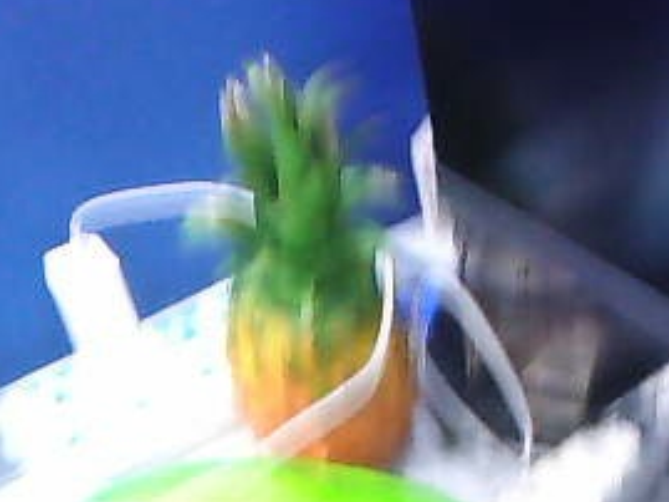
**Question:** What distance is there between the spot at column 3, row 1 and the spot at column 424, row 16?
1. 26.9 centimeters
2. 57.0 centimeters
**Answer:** 1

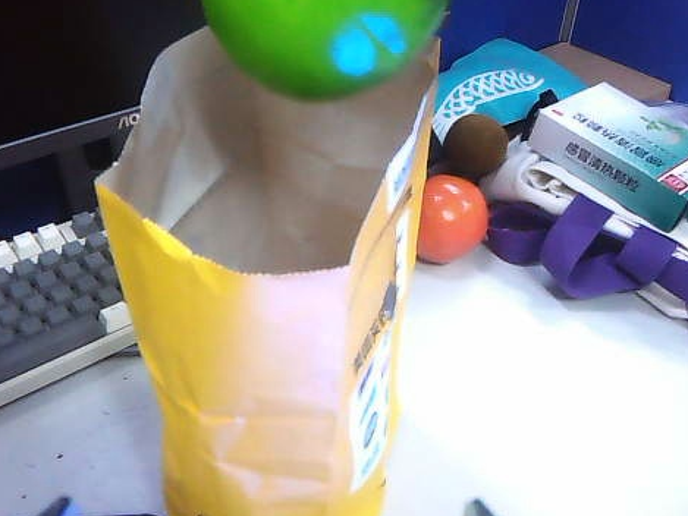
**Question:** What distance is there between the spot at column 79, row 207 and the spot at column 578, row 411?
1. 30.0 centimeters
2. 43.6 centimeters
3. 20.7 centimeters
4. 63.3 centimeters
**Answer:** 2

